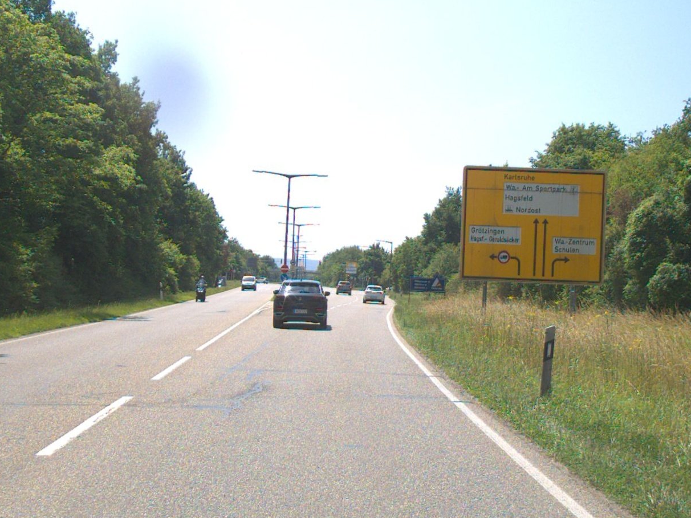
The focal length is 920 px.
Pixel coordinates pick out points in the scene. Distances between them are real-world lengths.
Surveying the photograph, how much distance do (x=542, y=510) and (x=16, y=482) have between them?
383 cm

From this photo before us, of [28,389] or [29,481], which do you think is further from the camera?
[28,389]

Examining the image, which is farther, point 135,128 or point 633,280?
point 135,128

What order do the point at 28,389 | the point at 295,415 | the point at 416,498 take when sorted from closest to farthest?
the point at 416,498 < the point at 295,415 < the point at 28,389

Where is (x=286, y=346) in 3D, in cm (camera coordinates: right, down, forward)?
(-139, 196, 2157)

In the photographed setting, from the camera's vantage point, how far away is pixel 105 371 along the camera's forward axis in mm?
14994

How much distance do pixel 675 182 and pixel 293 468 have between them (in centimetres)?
3961

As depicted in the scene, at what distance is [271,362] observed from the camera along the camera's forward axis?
17359 mm

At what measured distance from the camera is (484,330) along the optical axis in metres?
21.9

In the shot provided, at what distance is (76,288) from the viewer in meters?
44.8

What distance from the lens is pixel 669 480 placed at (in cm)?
652

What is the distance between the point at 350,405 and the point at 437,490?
15.3 feet

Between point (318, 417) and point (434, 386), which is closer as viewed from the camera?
point (318, 417)

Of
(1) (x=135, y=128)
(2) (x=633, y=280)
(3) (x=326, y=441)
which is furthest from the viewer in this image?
(1) (x=135, y=128)

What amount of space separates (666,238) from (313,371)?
108ft

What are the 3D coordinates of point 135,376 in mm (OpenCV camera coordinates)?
(-3275, 1743, 14307)

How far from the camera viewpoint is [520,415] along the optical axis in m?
10.3

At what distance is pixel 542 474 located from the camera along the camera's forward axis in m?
7.49

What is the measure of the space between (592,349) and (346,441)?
25.7ft

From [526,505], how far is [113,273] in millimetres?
52028

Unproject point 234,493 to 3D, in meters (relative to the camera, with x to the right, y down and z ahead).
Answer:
(-0.81, 1.62, 6.64)

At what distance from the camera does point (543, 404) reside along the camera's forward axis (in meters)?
10.8

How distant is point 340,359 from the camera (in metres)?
18.4
